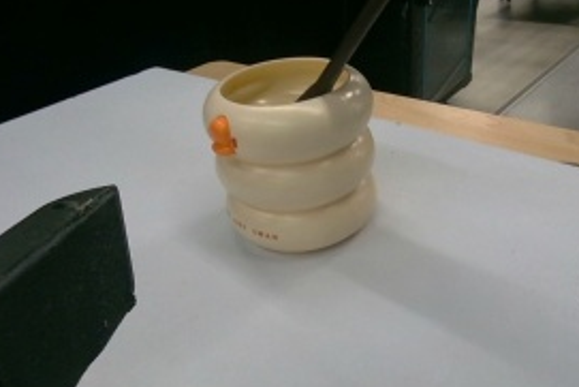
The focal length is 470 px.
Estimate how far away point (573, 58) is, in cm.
245.1
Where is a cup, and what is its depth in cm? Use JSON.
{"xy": [293, 146], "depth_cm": 25.0}
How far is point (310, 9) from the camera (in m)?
1.427
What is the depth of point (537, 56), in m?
2.549
